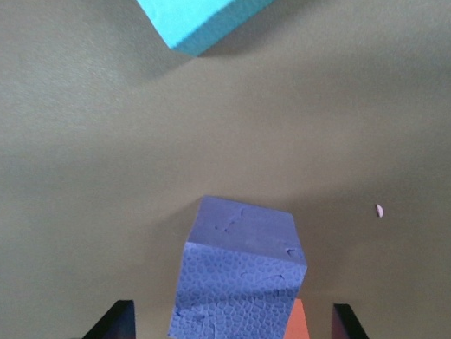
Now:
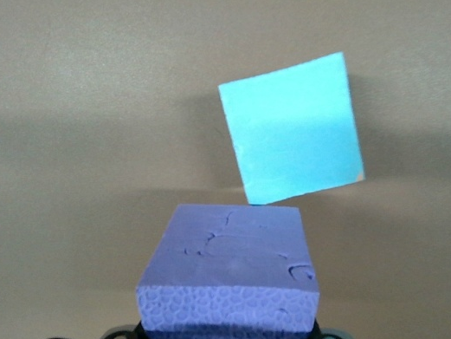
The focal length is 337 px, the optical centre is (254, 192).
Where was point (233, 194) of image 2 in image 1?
[169, 72]
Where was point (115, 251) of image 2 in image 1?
[66, 184]
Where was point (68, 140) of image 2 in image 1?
out of view
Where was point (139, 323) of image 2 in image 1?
on the gripper
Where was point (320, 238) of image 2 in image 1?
[287, 96]
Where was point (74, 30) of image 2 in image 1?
out of view
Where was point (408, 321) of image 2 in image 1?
[417, 168]
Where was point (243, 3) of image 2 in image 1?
out of view
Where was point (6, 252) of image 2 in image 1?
out of view
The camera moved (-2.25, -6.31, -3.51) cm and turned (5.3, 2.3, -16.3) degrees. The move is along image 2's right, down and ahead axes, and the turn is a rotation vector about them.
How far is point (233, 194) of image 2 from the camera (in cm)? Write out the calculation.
Match in image 1: (169, 72)
Lens distortion: small
With the camera's turn undone = (169, 72) rotated by (-5.3, -2.3, 16.3) degrees = (190, 85)
Disparity in y = 85 − 194 = -109 px
Pixels from centre = 85 − 192 = -107 px
Depth = (focal length × move down − pixels from centre × move ahead) ÷ disparity = (337 × (-6.31) − (-107) × (-3.51)) ÷ (-109) = (-2126.47 − 375.57) ÷ (-109) = -2502.04 ÷ (-109) = 23.0 cm
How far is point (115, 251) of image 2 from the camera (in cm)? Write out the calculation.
Match in image 1: (66, 184)
Lens distortion: small
With the camera's turn undone = (66, 184) rotated by (-5.3, -2.3, 16.3) degrees = (55, 160)
Disparity in y = 160 − 251 = -91 px
Pixels from centre = 160 − 192 = -32 px
Depth = (focal length × move down − pixels from centre × move ahead) ÷ disparity = (337 × (-6.31) − (-32) × (-3.51)) ÷ (-91) = (-2126.47 − 112.32) ÷ (-91) = -2238.79 ÷ (-91) = 24.6 cm
